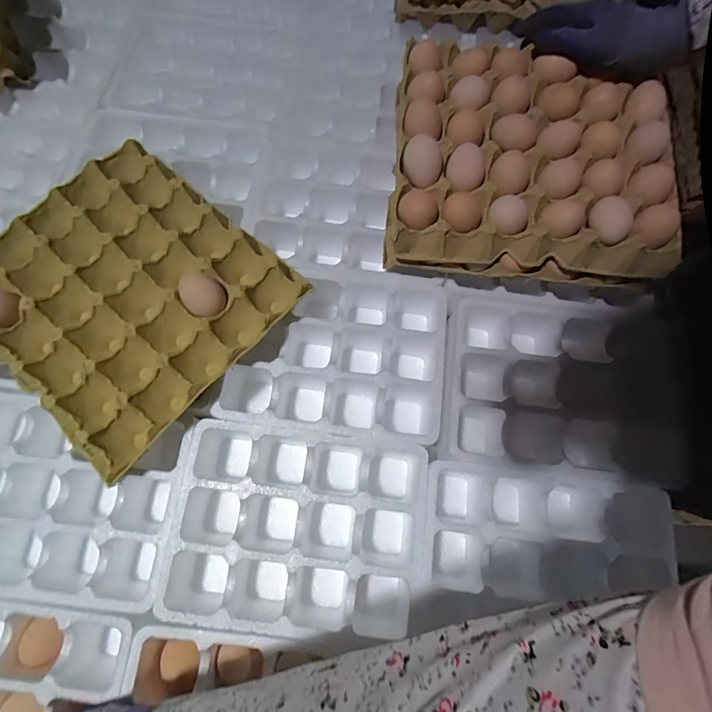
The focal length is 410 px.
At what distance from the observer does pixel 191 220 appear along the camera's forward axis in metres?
0.490

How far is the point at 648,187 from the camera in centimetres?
43.1

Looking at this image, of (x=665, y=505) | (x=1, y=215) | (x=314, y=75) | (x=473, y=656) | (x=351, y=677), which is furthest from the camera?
(x=314, y=75)

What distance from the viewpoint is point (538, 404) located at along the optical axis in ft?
1.451

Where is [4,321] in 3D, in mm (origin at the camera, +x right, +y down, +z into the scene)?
(-353, -35, 415)

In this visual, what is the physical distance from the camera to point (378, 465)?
480 mm

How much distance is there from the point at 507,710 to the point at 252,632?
0.899ft

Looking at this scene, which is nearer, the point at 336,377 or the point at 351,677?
the point at 351,677

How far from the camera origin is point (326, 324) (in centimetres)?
46.9

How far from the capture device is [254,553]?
1.290 ft

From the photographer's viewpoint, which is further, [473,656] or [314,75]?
[314,75]

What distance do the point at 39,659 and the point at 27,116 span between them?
2.139 feet

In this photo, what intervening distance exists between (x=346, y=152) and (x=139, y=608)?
569 mm

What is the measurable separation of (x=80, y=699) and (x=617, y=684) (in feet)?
1.407

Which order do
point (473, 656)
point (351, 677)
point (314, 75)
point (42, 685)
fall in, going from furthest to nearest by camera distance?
point (314, 75), point (42, 685), point (351, 677), point (473, 656)

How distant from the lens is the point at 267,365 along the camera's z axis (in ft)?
1.469

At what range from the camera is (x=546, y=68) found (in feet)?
1.536

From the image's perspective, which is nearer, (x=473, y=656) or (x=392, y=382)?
(x=473, y=656)

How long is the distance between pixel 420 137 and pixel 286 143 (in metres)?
0.207

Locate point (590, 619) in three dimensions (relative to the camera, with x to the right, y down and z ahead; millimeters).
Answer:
(103, 116, 182)

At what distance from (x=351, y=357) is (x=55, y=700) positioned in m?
0.429

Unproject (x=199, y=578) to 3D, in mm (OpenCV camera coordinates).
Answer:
(-169, 240, 445)

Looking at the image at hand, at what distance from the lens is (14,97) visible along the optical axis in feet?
1.875
